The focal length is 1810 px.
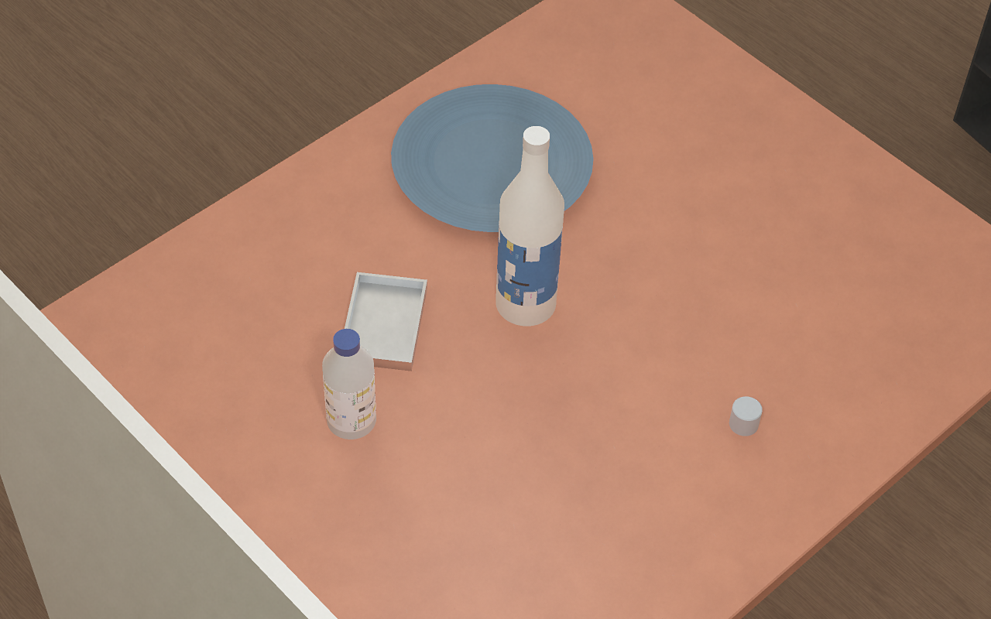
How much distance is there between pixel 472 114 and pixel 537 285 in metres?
0.373

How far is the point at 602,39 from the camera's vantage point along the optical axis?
2.576m

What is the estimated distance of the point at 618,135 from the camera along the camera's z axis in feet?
8.070

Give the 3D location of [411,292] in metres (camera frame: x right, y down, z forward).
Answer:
(-0.105, -0.021, 2.275)

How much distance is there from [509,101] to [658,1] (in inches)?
12.18

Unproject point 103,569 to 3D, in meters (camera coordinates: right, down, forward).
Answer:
(-0.485, 0.321, 2.243)

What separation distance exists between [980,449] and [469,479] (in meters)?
1.389

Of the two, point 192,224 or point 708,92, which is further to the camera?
point 708,92

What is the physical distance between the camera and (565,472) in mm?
2118

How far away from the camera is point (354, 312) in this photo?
88.70 inches

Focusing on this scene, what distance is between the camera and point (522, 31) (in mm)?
2582

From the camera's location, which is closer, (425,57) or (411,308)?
(411,308)

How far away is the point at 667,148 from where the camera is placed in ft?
8.025

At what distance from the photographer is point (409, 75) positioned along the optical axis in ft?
12.211

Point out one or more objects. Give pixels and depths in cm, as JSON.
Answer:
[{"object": "bottle", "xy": [529, 237], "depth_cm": 211.9}]

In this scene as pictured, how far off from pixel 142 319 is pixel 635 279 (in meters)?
0.620

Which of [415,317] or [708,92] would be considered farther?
[708,92]

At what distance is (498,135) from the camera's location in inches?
96.38
